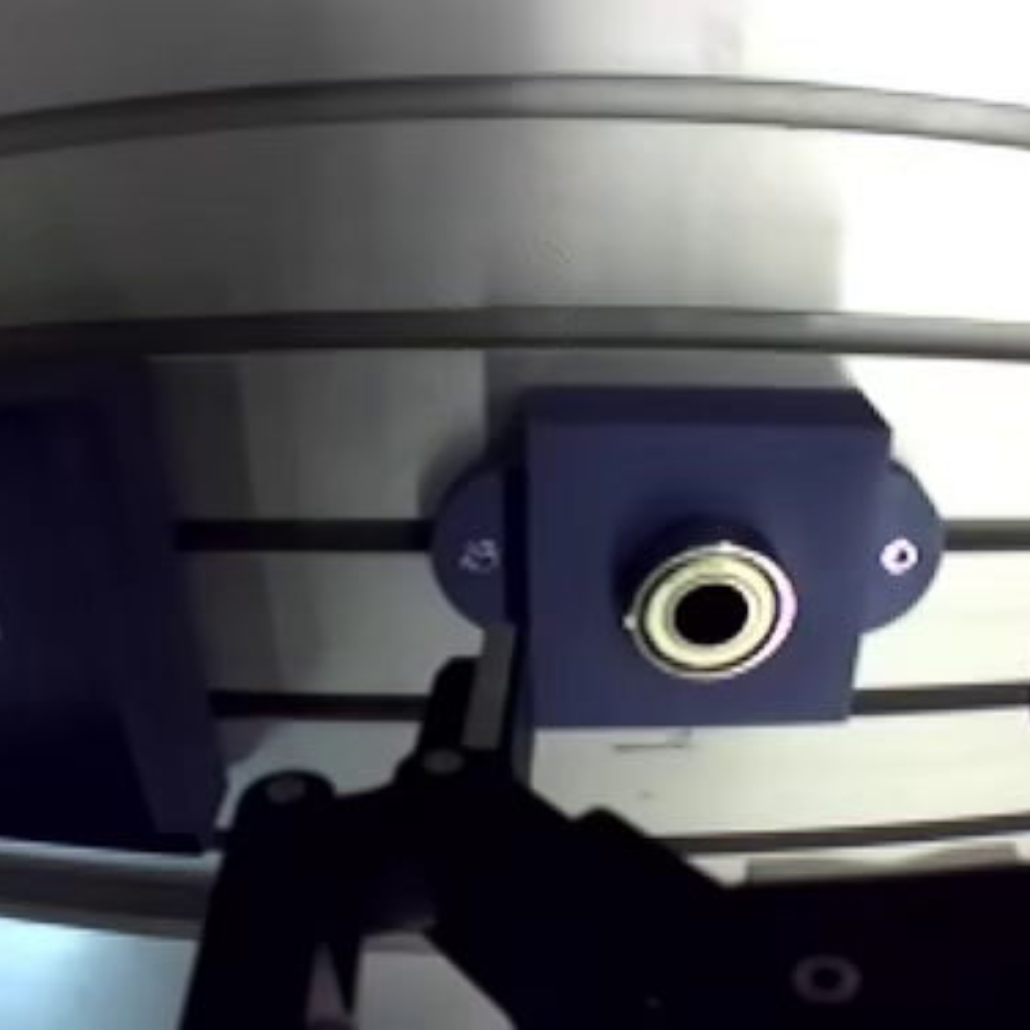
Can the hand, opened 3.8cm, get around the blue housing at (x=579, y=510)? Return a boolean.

false

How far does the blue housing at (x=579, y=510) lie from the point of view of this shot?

21.6cm

